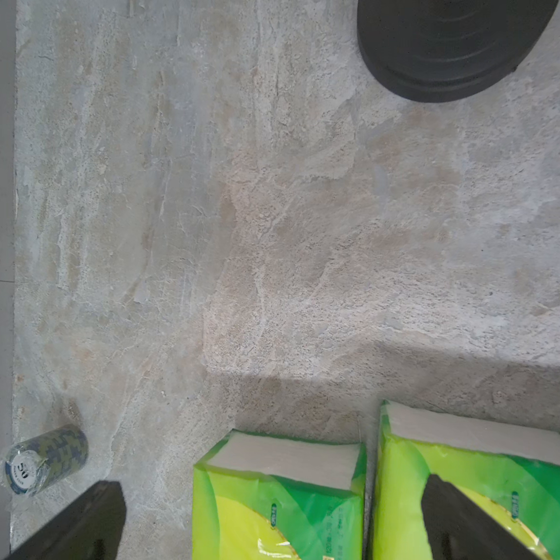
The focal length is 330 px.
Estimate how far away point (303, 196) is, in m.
0.23
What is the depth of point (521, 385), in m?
0.20
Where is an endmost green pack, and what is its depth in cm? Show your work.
Pixel: (279, 491)
Opposite edges: (193, 507), (363, 511)
Apparent size = sqrt((363 - 193)^2 + (511 - 507)^2) = 170 px
Actual size: about 9.1 cm
Depth = focal length * actual size / apparent size = 330 * 9.1 / 170 = 17.7 cm
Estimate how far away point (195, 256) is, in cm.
25.5
